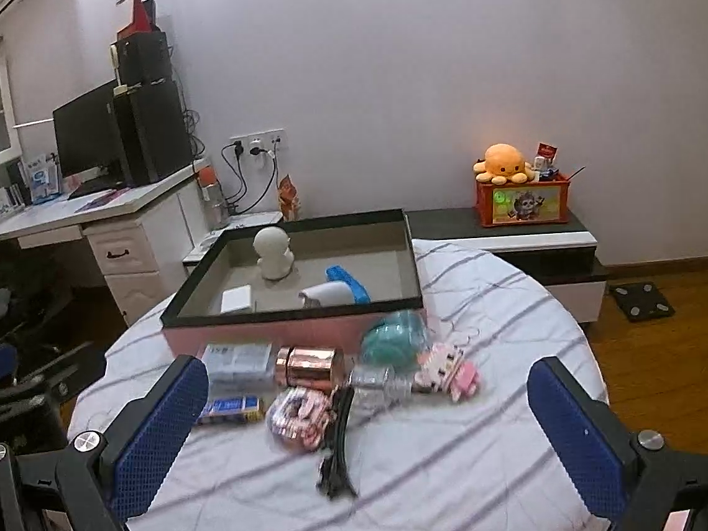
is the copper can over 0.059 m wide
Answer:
No
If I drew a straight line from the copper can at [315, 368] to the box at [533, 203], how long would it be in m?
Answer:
1.152 m
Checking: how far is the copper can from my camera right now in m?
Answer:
0.316 m
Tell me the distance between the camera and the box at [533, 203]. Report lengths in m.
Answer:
1.243 m
